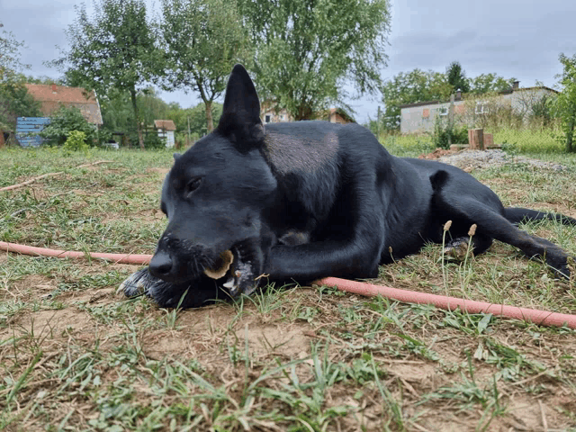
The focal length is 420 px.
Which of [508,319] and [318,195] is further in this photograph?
[318,195]

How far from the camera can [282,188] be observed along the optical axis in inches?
91.8

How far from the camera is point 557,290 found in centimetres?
229

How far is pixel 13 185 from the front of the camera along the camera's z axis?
210 inches

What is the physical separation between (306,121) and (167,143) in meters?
36.8

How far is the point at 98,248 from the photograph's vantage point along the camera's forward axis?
3.33 m

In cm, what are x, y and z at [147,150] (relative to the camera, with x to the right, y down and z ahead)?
(-744, -345, 2216)

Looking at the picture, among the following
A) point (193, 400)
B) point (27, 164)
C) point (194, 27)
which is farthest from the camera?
point (194, 27)

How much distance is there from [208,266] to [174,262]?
163mm

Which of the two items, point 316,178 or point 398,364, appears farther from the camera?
point 316,178

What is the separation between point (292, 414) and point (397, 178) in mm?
2044

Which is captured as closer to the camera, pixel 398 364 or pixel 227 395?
pixel 227 395

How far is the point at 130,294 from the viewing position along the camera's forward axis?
2223 mm

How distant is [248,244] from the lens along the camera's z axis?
2.12m

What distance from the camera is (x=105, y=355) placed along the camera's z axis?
1575mm

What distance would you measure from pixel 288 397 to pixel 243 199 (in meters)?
1.11

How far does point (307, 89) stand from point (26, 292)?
2293cm

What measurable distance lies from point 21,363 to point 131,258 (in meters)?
1.36

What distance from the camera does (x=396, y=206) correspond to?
2.89 metres

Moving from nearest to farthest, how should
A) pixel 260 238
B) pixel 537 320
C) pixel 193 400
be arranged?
pixel 193 400, pixel 537 320, pixel 260 238

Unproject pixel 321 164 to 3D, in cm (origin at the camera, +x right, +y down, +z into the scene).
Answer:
(20, -31, 250)

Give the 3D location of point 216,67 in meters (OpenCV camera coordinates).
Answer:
(-4.23, -8.81, 24.81)

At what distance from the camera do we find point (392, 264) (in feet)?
9.35
